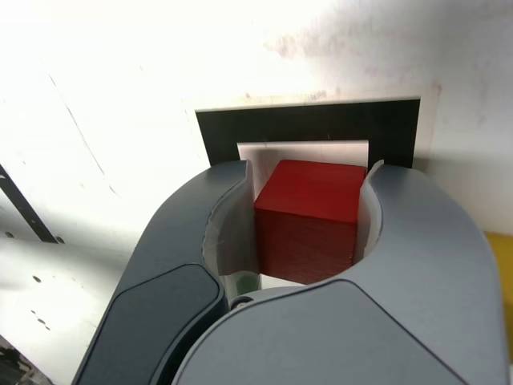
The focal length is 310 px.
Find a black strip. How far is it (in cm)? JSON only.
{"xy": [385, 123], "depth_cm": 12.8}
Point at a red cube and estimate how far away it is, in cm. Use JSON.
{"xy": [307, 204], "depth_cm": 12.0}
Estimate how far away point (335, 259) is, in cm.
12.1
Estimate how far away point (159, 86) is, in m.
0.15
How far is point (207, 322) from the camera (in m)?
0.07
